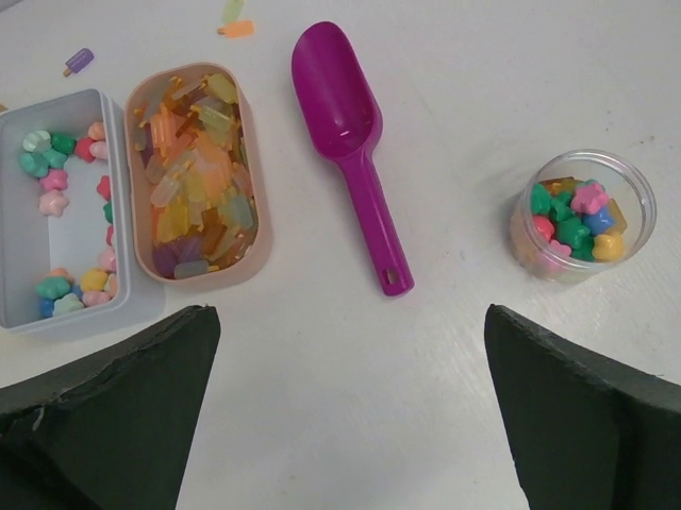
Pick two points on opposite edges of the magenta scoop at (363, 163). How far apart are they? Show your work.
True size ≈ 20.0 cm
Endpoints: (304, 32), (405, 256)
Size in pixels = sqrt((405 - 304)^2 + (256 - 32)^2) = 246 px
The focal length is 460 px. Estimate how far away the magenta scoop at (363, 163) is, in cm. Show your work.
Depth = focal length * true size / size in pixels = 460 * 20.0 / 246 = 37.4 cm
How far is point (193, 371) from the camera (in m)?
0.130
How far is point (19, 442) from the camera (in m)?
0.063
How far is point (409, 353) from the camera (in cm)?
35.2
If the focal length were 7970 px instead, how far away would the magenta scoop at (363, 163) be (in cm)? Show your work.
Depth = focal length * true size / size in pixels = 7970 * 20.0 / 246 = 648.0 cm
